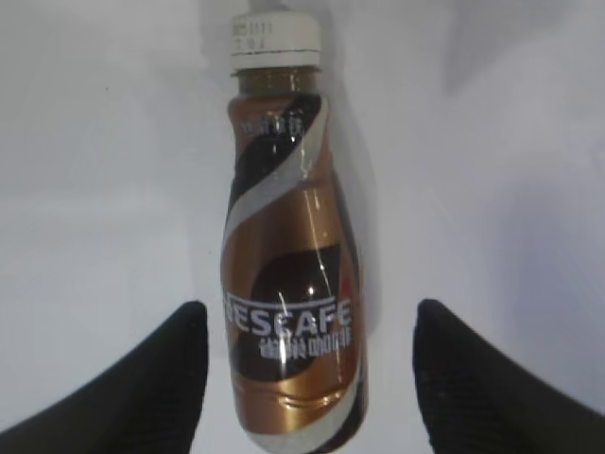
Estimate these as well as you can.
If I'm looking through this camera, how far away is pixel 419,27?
183 millimetres

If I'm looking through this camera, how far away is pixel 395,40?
185 millimetres

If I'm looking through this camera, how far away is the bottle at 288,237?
161 millimetres

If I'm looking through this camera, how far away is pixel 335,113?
195 millimetres

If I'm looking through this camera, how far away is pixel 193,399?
107 millimetres

